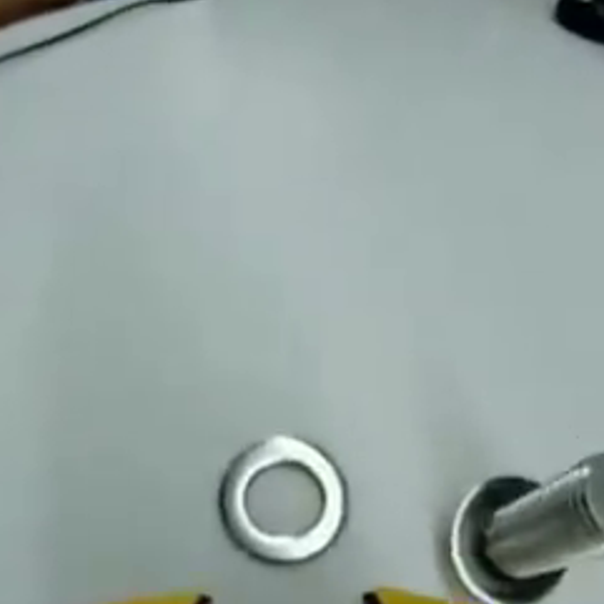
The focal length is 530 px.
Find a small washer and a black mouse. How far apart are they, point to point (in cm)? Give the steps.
Small washer: at (279, 452), depth ~ 15.3 cm
Black mouse: at (602, 13), depth ~ 25.1 cm
Offset across the image ~ 34.8 cm
Depth offset = 25.1 - 15.3 = 9.8 cm
Total distance = sqrt(offset across the image**2 + depth offset**2) = sqrt(34.8**2 + 9.8**2) = 36.2 cm
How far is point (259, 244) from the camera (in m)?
0.190
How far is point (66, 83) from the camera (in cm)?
25.3
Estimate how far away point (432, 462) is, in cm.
15.0
